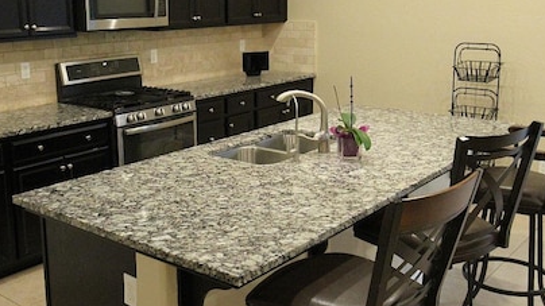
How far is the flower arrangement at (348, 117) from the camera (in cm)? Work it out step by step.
Edge pixels: (349, 79), (370, 148)
Real size ~ 30.5 cm
Apparent size = sqrt((370 - 349)**2 + (148 - 79)**2) = 72 px
Focal length ~ 640 px
Depth = focal length * real size / apparent size = 640 * 30.5 / 72 = 271.1 cm
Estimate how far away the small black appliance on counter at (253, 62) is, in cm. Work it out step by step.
Edge pixels: (242, 63), (269, 63)
Real size ~ 24.7 cm
Apparent size = 269 - 242 = 27 px
Depth = focal length * real size / apparent size = 640 * 24.7 / 27 = 585.5 cm
